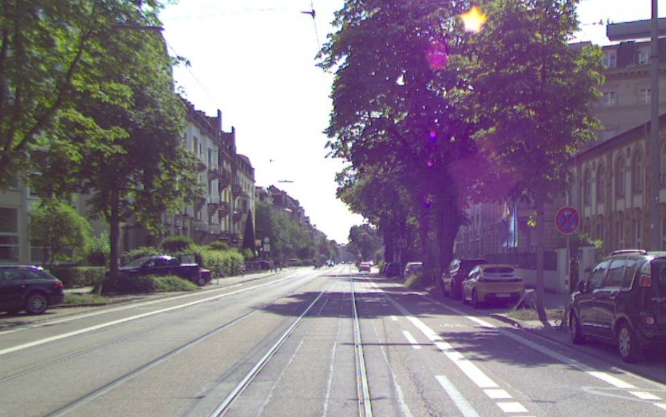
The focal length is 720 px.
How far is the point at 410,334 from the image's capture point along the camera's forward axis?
14.0m

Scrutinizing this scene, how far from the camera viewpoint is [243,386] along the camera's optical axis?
8629 millimetres

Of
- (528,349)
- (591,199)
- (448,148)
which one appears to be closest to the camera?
(528,349)

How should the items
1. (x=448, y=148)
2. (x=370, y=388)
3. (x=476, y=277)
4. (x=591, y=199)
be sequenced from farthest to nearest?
(x=591, y=199)
(x=448, y=148)
(x=476, y=277)
(x=370, y=388)

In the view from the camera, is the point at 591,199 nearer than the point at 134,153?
No

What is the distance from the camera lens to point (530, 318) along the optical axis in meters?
17.6

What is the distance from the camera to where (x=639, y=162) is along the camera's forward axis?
36.9 meters

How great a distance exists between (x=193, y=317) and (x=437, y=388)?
41.1ft

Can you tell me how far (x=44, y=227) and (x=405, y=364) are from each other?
119 feet

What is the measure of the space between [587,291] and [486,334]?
2697 mm

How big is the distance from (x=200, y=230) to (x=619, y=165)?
172 ft

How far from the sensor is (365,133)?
126ft

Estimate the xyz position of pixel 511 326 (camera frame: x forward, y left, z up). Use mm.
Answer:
(16788, -4274, -2692)

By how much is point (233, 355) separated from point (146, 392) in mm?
3218

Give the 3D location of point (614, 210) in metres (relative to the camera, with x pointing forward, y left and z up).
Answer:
(39.74, -16.05, -0.03)

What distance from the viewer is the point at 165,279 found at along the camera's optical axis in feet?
128

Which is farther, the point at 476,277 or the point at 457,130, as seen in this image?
the point at 457,130

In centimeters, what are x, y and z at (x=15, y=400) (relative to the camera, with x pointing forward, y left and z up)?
(806, 337, -199)

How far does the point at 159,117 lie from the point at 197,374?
2695 centimetres

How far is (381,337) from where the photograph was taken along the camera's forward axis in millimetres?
13979

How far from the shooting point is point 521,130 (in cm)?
1721

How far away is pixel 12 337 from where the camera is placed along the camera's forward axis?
1561 centimetres
